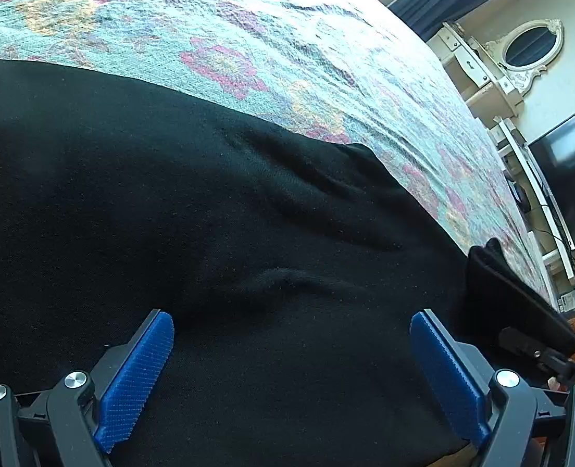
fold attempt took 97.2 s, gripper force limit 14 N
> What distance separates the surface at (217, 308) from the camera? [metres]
about 0.136 m
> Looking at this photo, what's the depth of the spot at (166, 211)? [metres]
about 0.131 m
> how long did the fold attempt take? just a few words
97.2 s
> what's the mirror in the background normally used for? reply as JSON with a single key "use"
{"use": "looking at your reflection"}
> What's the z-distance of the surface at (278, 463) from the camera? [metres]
about 0.111 m
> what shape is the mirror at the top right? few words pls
rounded, roughly oval
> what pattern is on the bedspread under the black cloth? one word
floral
